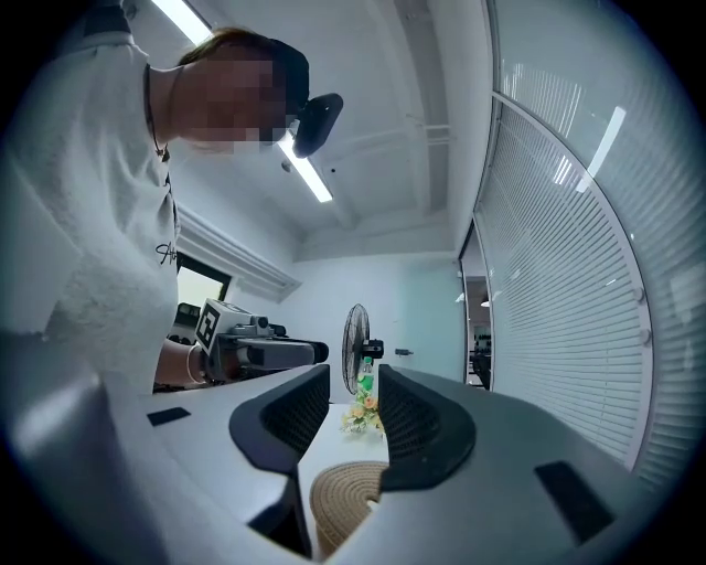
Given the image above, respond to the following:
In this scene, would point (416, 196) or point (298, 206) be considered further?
point (298, 206)

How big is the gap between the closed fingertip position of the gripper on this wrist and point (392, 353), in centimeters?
223.9

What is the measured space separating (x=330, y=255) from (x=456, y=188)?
2315 mm

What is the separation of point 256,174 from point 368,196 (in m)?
1.941

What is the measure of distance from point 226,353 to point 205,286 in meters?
2.922

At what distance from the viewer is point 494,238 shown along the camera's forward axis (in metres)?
1.031

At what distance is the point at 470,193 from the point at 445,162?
3.387 ft

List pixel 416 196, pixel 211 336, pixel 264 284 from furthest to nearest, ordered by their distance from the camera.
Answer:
pixel 264 284
pixel 416 196
pixel 211 336

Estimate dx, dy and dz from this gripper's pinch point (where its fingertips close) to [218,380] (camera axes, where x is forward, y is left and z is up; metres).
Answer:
(0.043, 0.154, -0.060)

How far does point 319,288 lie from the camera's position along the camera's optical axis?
2909 mm

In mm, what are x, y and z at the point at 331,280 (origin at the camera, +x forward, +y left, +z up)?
(2873, 396, 65)

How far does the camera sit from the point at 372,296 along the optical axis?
2.494 m

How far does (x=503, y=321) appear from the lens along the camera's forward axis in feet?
2.961

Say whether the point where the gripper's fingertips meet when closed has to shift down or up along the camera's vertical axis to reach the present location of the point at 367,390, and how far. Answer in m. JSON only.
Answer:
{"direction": "down", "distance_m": 0.368}

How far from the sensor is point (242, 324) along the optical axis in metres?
0.206

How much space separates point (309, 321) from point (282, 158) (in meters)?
2.611

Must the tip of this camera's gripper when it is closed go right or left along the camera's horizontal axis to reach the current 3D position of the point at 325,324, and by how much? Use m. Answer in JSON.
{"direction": "left", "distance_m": 0.447}

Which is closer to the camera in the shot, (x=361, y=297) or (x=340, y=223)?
(x=361, y=297)

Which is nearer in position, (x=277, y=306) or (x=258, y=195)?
(x=258, y=195)

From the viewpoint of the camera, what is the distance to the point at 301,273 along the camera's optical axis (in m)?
3.209

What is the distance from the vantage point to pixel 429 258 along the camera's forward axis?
7.753ft

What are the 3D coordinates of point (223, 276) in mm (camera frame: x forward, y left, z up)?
(2362, 2174, 137)

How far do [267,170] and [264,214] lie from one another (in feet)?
2.628

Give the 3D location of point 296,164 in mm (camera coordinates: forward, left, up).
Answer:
(1623, 667, 1375)

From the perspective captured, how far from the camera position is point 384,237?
2.818m

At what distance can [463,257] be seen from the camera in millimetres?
2064

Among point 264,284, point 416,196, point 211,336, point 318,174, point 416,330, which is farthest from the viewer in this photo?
point 264,284
